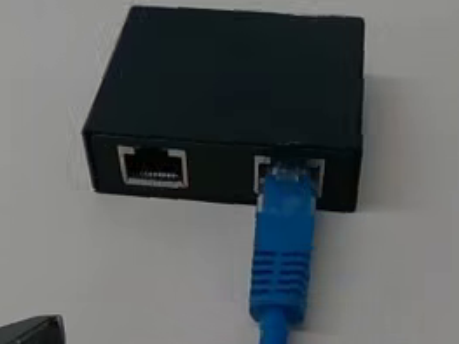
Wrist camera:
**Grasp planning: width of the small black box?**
5.5 centimetres

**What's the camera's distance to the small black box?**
14.3 centimetres

